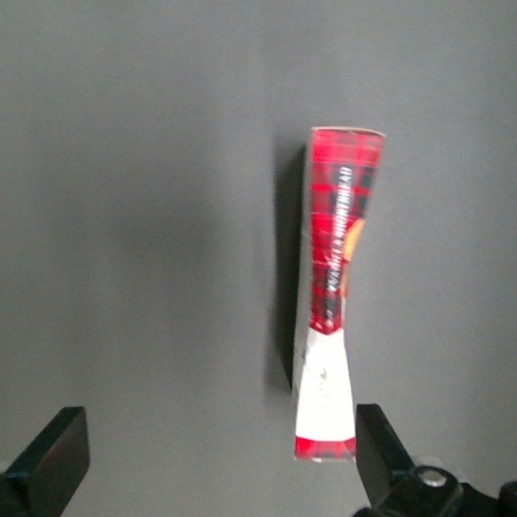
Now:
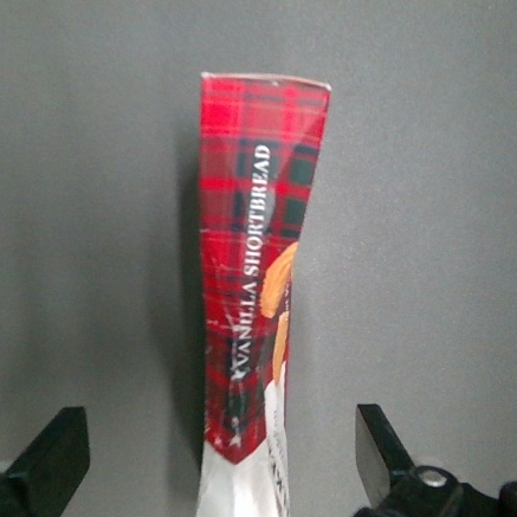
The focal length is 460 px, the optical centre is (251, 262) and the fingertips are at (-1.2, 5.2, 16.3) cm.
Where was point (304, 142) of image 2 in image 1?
[369, 165]
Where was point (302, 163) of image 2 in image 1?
[367, 177]
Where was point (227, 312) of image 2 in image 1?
[323, 257]
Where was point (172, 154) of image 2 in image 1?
[270, 157]
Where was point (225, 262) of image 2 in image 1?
[324, 229]
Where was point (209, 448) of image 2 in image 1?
[311, 330]
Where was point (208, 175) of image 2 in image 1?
[317, 184]
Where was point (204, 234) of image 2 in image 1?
[313, 215]
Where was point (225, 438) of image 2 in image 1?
[322, 322]
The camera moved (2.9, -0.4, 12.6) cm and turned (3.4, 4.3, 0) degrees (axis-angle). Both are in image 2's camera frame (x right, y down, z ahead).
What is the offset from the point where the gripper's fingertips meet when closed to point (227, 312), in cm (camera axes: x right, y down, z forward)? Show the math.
Match in image 1: (323, 257)
Lens distortion: small
Corrected for the turn = (323, 257) rotated by (-3.4, -4.3, 0) degrees = (288, 284)
Shift in x = 288 − 227 = 61 px
Pixels from centre = 288 − 251 = 37 px
Depth = (focal length × move right − pixels from centre × move ahead) / shift = (460 × 2.9 − 37 × 12.6) / 61 = (1334 − 466.2) / 61 = 867.8 / 61 = 14.2 cm
Right of the camera = (x − centre x) × depth / focal length = (227 − 251) × 14.2 / 460 = -0.7 cm
Down from the camera = (y − centre y) × depth / focal length = (312 − 262) × 14.2 / 460 = 1.5 cm
From the fingertips = (right, down, depth) − fingertips = (-0.7, 1.5, 14.2) − (-1.2, 5.2, 16.3) = (0.5, -3.7, -2.1) cm
Would closing now pinch that exact spot? no
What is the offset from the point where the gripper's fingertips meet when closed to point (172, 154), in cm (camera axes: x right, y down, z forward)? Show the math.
Match in image 1: (270, 157)
Lens distortion: small
Corrected for the turn = (270, 157) rotated by (-3.4, -4.3, 0) degrees = (235, 185)
Shift in x = 235 − 172 = 63 px
Pixels from centre = 235 − 251 = -16 px
Depth = (focal length × move right − pixels from centre × move ahead) / shift = (460 × 2.9 − (-16) × 12.6) / 63 = (1334 − (-201.6)) / 63 = 1535.6 / 63 = 24.4 cm
Right of the camera = (x − centre x) × depth / focal length = (172 − 251) × 24.4 / 460 = -4.2 cm
Down from the camera = (y − centre y) × depth / focal length = (154 − 262) × 24.4 / 460 = -5.7 cm
From the fingertips = (right, down, depth) − fingertips = (-4.2, -5.7, 24.4) − (-1.2, 5.2, 16.3) = (-3.0, -10.9, 8.1) cm
Would closing now pinch that exact spot? no
